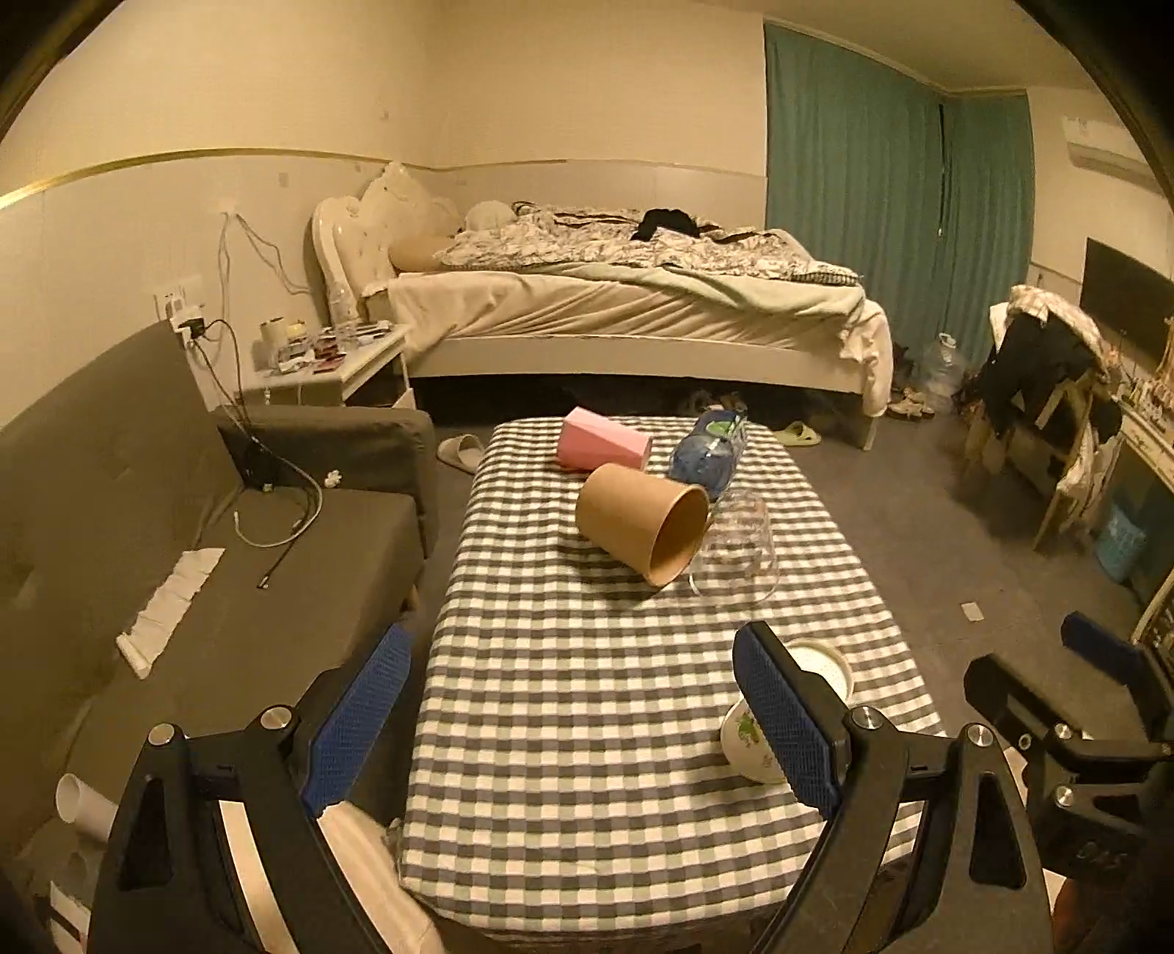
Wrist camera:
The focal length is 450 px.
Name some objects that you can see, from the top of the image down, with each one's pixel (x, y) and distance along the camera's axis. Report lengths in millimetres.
1. white bed: [831, 339], 1367 mm
2. clear plastic container: [941, 368], 1937 mm
3. white nightstand: [375, 373], 1198 mm
4. slipper: [798, 434], 1648 mm
5. slipper: [465, 452], 1502 mm
6. brown cardboard cup: [654, 525], 338 mm
7. clear plastic container: [735, 562], 405 mm

